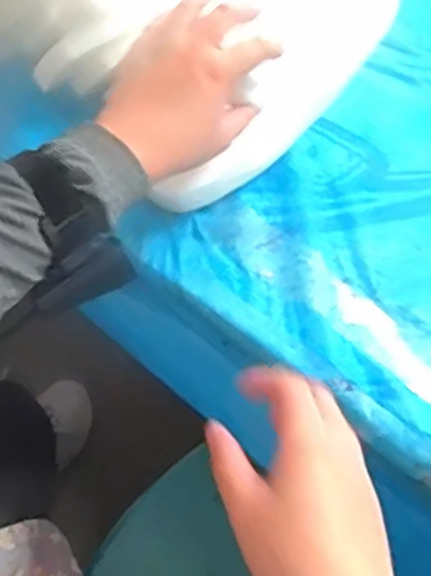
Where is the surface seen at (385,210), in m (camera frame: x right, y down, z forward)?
(0.141, -0.067, 0.625)

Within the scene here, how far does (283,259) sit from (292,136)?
0.103 m

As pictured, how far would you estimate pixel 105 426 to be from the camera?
1285mm

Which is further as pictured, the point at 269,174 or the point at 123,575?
the point at 123,575

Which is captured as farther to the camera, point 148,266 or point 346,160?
point 346,160

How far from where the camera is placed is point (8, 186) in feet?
1.392

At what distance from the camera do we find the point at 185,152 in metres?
0.482

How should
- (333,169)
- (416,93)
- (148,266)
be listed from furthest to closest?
(416,93)
(333,169)
(148,266)

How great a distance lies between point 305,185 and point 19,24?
27.9 cm

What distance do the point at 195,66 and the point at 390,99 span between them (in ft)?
0.947

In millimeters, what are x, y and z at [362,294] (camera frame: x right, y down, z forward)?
(111, 3, 576)

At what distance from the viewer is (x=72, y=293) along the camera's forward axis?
48.1 cm

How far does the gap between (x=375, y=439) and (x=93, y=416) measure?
0.840 meters

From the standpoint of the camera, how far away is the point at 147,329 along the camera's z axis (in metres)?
0.650

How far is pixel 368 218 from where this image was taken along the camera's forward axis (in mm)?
616

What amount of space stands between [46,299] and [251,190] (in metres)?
0.212

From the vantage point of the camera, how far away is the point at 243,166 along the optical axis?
578 millimetres

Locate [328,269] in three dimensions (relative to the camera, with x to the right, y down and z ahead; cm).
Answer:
(8.7, -1.6, 58.4)

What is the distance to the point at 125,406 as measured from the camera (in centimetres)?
129.1

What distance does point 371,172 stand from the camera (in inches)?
25.56

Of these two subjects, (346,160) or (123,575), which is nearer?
(346,160)

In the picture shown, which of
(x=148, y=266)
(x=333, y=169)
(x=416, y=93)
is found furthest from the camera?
(x=416, y=93)

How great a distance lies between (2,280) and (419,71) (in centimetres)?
49.4
